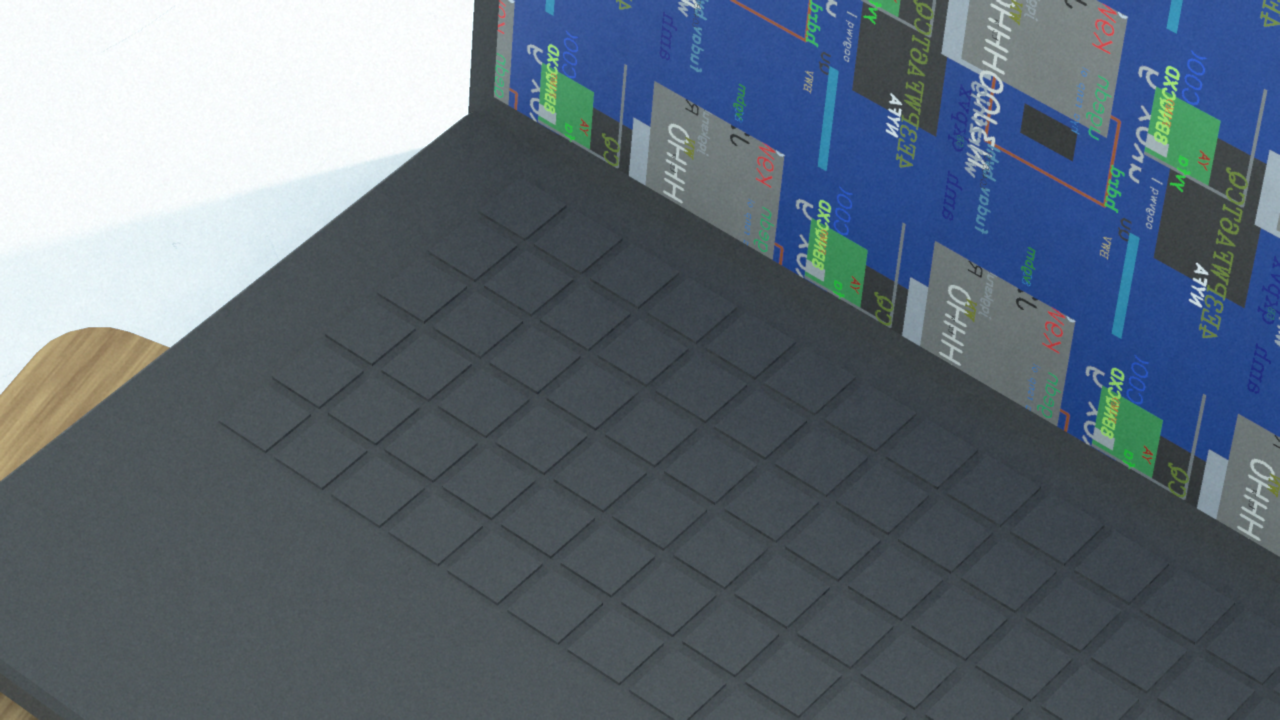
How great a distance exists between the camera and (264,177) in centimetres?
116.1

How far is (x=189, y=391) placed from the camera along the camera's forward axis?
108.9 cm

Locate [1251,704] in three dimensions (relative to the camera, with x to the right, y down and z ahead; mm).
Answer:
(141, 79, 1015)

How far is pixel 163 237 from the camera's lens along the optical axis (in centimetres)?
114.6

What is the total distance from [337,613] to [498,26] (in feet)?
0.580

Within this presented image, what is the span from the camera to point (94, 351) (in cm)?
111.6

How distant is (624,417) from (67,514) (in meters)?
0.137

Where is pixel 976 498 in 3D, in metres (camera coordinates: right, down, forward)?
(0.081, 0.033, 1.059)

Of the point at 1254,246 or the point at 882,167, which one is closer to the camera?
the point at 1254,246

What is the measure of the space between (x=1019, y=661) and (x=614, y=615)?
95mm

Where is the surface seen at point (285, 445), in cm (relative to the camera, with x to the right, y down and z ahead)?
(-8.6, 2.1, 107.6)

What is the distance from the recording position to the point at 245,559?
1.051 metres

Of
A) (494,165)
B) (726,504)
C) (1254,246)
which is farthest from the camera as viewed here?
(494,165)

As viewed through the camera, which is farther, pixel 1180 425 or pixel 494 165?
pixel 494 165

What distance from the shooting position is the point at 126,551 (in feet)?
3.457

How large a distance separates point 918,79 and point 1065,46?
0.049 metres

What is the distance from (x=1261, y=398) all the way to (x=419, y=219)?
235 millimetres

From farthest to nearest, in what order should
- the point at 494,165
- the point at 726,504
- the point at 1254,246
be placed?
the point at 494,165 > the point at 726,504 > the point at 1254,246

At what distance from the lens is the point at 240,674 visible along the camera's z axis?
102.7 cm

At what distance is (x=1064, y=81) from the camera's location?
1.008 metres

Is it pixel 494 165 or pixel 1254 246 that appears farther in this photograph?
pixel 494 165

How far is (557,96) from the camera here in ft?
3.711

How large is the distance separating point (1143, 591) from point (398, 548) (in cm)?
17.7
